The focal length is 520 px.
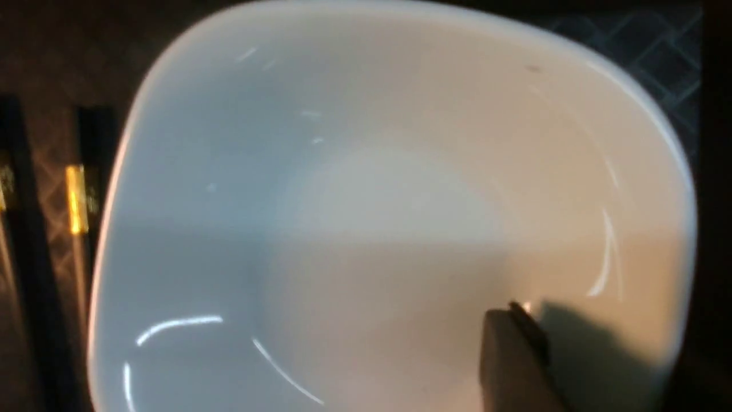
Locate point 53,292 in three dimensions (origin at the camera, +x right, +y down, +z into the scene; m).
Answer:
(-0.108, 0.026, 0.175)

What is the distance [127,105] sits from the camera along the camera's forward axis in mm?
164

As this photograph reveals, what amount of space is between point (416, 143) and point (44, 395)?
0.15 m

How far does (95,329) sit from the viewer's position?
0.12m

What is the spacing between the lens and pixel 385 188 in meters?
0.14

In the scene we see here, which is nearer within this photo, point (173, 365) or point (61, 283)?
point (173, 365)

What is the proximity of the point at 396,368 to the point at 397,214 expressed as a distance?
41mm

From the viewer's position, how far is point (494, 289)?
0.13 metres

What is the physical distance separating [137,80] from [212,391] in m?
0.10

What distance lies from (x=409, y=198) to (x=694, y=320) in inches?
2.84

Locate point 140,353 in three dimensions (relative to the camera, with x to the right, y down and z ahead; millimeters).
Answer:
(-58, 34, 129)

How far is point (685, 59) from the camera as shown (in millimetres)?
121

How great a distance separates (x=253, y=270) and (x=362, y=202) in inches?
1.42

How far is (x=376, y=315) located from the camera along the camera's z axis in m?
0.14

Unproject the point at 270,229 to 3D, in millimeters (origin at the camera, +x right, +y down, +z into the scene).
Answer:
(-29, 4, 143)

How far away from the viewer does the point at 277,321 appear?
5.67 inches

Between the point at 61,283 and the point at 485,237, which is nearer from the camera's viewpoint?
the point at 485,237

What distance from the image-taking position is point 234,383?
0.450ft

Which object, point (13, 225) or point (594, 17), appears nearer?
point (594, 17)

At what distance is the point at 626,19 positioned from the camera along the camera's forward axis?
124mm
